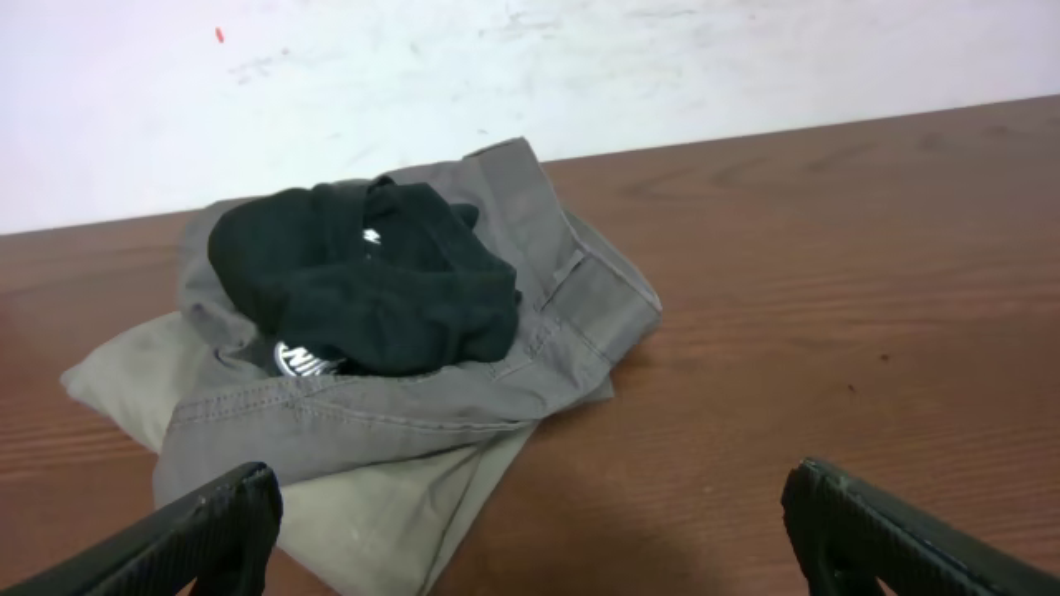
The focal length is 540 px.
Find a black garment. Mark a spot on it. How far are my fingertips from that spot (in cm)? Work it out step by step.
Where the fingertips would meet: at (528, 489), depth ~ 9.5 cm
Black garment: at (399, 305), depth ~ 25.9 cm
Ahead = object depth - fingertip depth = 25.9 - 9.5 = 16.4 cm
Right of the fingertips ~ -6.3 cm
Down from the fingertips ~ -3.1 cm
Distance = sqrt(ahead**2 + right**2 + down**2) = sqrt(16.4**2 + (-6.3)**2 + (-3.1)**2) = 17.8 cm
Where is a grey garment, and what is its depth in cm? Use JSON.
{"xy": [315, 424], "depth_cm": 24.2}
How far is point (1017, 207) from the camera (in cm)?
45.5
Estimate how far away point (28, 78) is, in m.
0.50
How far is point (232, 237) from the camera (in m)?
0.29
